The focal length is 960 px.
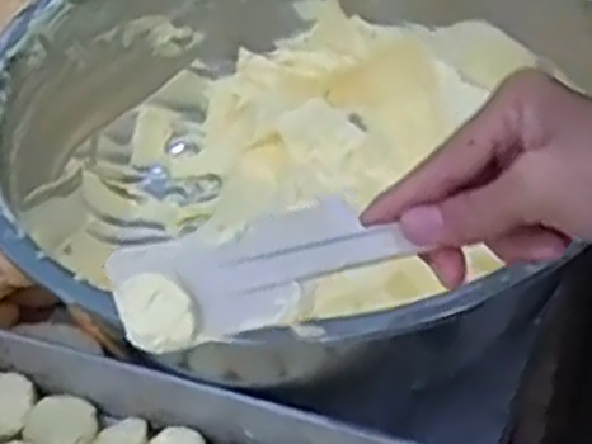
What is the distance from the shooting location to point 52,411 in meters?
0.548

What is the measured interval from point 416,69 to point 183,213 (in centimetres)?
19.9

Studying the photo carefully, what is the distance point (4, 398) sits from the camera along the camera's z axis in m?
0.561

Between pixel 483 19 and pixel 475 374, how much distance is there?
0.881 ft

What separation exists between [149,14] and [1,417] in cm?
30.1

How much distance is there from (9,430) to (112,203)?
0.186 m

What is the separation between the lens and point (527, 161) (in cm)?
32.9

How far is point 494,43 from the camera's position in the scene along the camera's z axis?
67.0 cm

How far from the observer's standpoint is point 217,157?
703 mm

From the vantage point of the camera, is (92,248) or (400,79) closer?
(92,248)

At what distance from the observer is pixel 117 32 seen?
674 millimetres

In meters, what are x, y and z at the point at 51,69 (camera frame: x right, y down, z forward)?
(-0.158, -0.099, 0.627)

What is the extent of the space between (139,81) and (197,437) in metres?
0.286

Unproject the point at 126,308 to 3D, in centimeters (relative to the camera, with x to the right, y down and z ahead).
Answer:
(-6.1, 3.1, 34.2)

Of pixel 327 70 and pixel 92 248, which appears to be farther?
pixel 327 70

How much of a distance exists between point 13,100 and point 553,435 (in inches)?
26.10

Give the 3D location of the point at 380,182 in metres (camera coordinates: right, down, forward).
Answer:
(0.056, -0.026, 0.637)

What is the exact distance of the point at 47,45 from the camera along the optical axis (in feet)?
2.039

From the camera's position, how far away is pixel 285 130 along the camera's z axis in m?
0.650

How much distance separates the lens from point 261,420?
50.4 cm
